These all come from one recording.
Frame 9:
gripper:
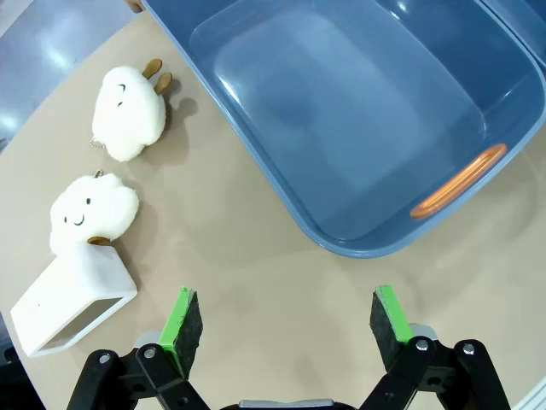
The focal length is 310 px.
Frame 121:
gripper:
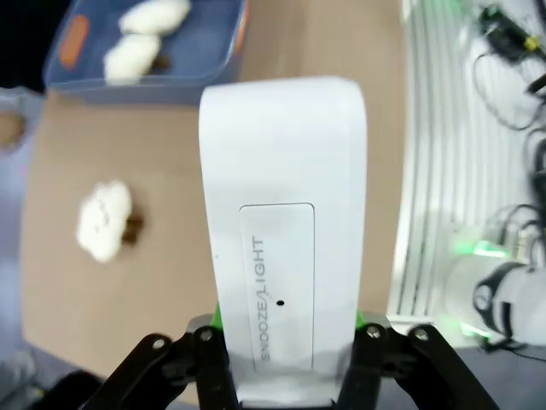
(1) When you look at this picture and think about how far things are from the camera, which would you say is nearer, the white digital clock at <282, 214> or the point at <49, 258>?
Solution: The white digital clock at <282, 214>
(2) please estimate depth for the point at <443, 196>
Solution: About 0.535 m
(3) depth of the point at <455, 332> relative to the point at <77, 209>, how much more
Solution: About 0.094 m
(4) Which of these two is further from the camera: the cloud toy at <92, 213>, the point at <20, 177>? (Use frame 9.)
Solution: The point at <20, 177>
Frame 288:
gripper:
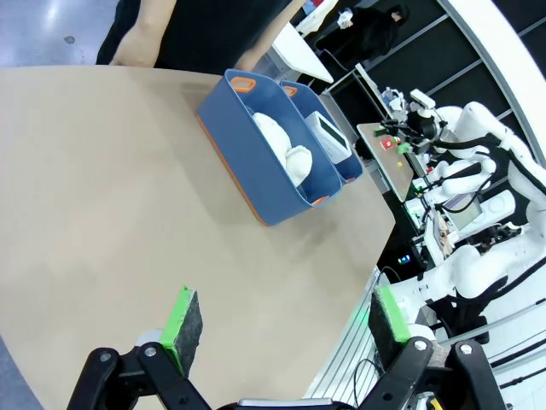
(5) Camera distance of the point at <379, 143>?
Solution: About 2.230 m
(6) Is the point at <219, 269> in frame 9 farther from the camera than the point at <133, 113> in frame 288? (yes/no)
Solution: No
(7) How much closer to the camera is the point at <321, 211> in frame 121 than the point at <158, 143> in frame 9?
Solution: 0.188 m
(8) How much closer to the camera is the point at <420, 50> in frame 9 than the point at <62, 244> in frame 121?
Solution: 0.161 m
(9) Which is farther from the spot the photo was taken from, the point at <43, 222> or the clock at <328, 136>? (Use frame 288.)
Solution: The clock at <328, 136>
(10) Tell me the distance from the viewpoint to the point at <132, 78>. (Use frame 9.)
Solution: About 0.245 m
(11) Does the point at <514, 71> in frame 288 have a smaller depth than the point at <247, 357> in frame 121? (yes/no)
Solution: No
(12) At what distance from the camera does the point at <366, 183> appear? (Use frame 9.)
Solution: About 0.240 m
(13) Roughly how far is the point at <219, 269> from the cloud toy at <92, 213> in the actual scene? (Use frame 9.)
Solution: About 0.119 m
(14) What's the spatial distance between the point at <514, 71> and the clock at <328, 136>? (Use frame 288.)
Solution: About 4.134 m
